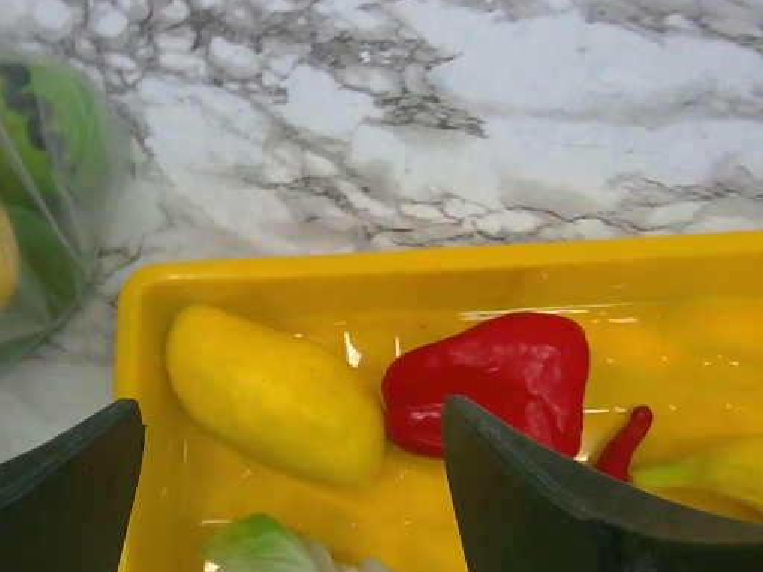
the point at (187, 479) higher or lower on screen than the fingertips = lower
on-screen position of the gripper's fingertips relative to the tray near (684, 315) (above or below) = below
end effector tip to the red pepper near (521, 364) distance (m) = 0.137
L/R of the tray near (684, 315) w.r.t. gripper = right
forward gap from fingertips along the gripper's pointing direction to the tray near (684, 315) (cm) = 12.1
